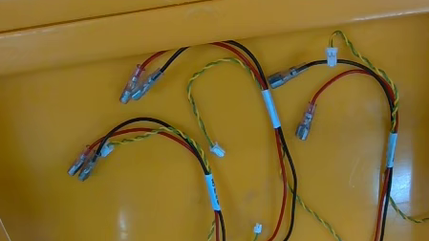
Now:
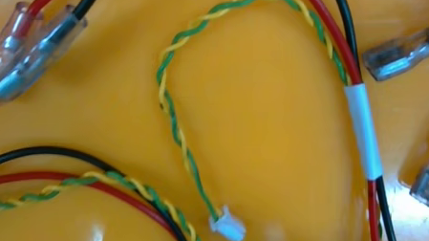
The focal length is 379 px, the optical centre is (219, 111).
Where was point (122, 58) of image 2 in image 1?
[174, 83]
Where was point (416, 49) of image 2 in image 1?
[284, 76]
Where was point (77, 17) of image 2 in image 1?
[161, 71]
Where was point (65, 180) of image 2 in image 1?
[150, 131]
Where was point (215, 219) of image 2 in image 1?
[211, 146]
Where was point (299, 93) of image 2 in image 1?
[243, 94]
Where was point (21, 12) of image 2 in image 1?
[138, 68]
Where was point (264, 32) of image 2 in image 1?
[227, 71]
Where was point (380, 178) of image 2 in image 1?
[279, 127]
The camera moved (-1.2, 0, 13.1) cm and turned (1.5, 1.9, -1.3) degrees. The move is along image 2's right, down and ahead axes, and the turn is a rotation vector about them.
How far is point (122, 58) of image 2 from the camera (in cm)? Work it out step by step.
Match in image 1: (174, 83)
Lens distortion: small
Without the rotation = (174, 83) rotated by (-1.5, -1.9, 1.3) degrees = (162, 92)
Disparity in x = 162 - 122 = 40 px
Pixels from centre = 162 - 219 = -57 px
Depth = (focal length · move right - pixels from centre · move ahead) / disparity = (379 · (-1.2) - (-57) · 13.1) / 40 = (-454.8 - (-746.7)) / 40 = 291.9 / 40 = 7.3 cm
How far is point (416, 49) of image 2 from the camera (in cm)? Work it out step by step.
Match in image 1: (284, 76)
Lens distortion: small
Without the rotation = (284, 76) rotated by (-1.5, -1.9, 1.3) degrees = (272, 87)
Disparity in x = 272 - 416 = -144 px
Pixels from centre = 272 - 219 = 53 px
Depth = (focal length · move right - pixels from centre · move ahead) / disparity = (379 · (-1.2) - 53 · 13.1) / (-144) = (-454.8 - 694.3) / (-144) = -1149.1 / (-144) = 8.0 cm
